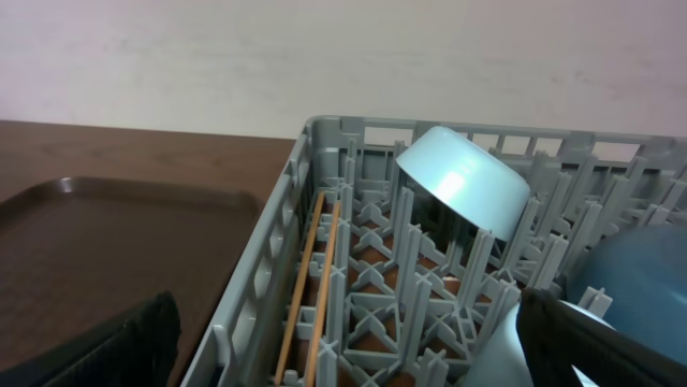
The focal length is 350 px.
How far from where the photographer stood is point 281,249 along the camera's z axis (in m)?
0.268

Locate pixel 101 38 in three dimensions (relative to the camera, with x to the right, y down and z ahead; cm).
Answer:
(-39.7, -25.5, 57.3)

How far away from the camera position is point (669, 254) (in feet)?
0.764

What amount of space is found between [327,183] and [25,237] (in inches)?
13.24

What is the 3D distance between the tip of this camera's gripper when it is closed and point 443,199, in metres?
0.183

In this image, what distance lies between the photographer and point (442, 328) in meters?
0.268

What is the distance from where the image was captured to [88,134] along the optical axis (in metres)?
0.609

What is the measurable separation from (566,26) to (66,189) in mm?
728

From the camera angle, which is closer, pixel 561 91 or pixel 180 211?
pixel 180 211

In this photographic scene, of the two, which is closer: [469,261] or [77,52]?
[469,261]

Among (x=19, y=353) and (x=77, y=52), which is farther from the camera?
(x=77, y=52)

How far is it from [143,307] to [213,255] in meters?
0.288

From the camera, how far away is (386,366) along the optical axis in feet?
0.815

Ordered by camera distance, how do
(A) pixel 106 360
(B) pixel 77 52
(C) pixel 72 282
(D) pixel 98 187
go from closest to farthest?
(A) pixel 106 360
(C) pixel 72 282
(D) pixel 98 187
(B) pixel 77 52

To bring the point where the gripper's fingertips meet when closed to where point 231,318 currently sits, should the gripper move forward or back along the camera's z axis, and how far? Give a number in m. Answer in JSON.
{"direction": "forward", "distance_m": 0.080}

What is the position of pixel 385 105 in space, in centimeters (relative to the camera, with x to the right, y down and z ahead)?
(7.7, -14.4, 58.6)

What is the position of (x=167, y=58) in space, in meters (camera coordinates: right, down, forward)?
(-0.289, -0.223, 0.580)

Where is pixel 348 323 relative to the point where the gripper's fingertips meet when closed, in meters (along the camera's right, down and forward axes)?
(0.006, 0.067, 0.174)

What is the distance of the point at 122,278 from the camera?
1.053ft

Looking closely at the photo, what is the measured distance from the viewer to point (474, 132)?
1.413ft

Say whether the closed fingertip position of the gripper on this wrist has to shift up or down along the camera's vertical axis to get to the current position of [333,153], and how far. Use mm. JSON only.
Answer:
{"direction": "up", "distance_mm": 85}

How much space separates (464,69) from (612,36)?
21.1cm

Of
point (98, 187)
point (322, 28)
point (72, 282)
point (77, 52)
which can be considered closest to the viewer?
point (72, 282)

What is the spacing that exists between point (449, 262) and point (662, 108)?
1.630 ft

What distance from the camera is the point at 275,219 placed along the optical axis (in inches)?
10.06

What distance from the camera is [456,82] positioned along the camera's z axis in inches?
21.92

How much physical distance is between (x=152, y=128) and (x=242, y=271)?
557 millimetres
